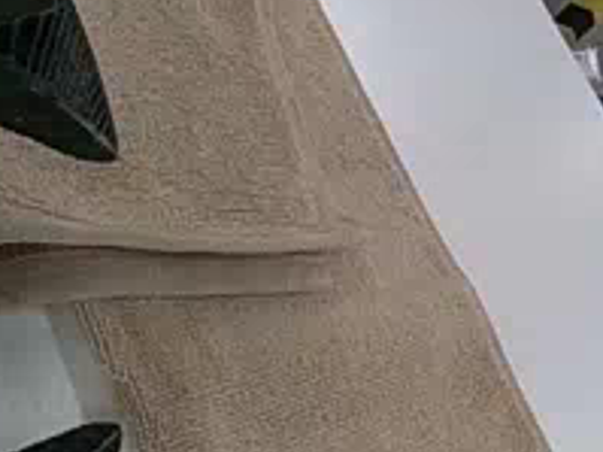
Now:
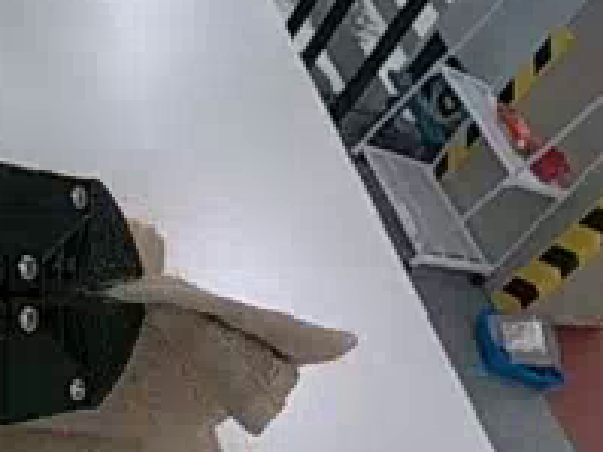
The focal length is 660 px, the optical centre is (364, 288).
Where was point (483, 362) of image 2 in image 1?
hidden
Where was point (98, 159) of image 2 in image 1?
out of view
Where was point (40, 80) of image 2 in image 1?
out of view
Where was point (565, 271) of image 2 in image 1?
out of view
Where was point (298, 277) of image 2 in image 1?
out of view
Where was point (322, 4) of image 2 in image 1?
out of view
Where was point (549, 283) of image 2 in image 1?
out of view
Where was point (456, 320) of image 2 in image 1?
hidden
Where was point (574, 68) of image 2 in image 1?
out of view
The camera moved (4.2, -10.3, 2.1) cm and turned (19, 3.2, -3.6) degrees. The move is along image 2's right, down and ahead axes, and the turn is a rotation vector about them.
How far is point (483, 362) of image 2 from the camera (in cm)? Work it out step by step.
Same point in image 1: hidden, so can't triangulate
Depth by eye ≈ 217.1 cm
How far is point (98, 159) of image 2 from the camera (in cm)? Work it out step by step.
Same point in image 1: out of view, so can't triangulate
Depth by eye ≈ 44.6 cm
